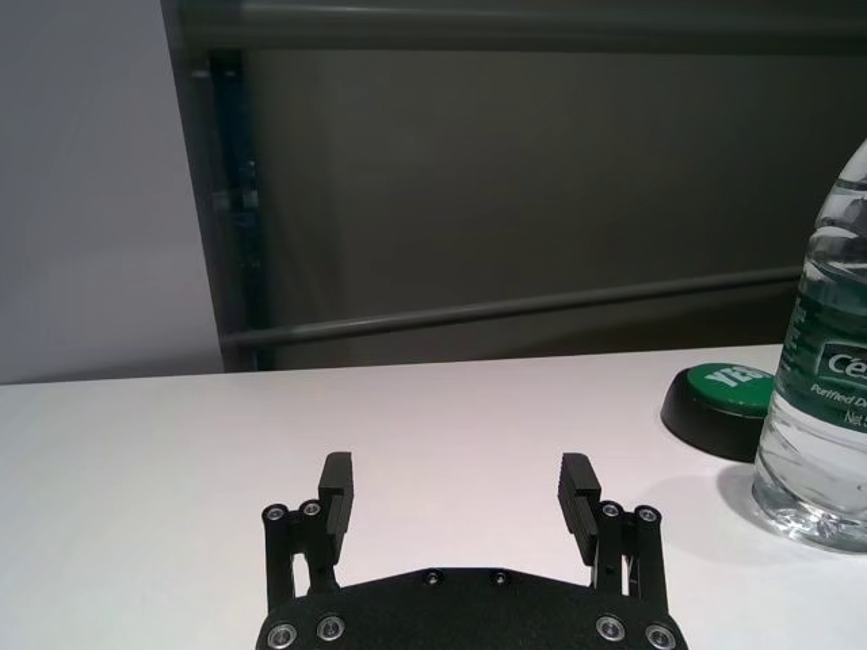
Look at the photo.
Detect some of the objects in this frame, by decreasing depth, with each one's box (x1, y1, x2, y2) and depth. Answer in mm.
green and black button: [661, 363, 774, 462], 326 mm
clear plastic water bottle: [753, 142, 867, 552], 269 mm

